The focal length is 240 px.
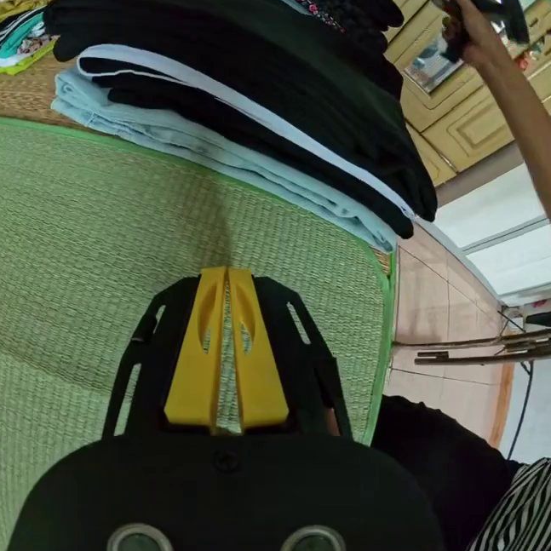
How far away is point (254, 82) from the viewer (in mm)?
138

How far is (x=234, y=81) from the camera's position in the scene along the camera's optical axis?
0.443 ft

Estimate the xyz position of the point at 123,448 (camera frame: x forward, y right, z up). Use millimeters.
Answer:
(41, -35, -43)

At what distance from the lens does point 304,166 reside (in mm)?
201

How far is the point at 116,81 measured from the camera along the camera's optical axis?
0.133 metres

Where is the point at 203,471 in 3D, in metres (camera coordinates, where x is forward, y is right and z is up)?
(0.042, -0.014, -0.045)

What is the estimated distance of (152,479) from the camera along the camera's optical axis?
3.7cm

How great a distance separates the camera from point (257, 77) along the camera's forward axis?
13.7 centimetres

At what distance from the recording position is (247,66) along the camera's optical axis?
0.131 meters

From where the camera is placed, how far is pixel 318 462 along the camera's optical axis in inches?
1.88

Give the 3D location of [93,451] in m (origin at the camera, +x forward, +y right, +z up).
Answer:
(0.037, -0.043, -0.045)

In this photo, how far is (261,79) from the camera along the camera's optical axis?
0.452 feet
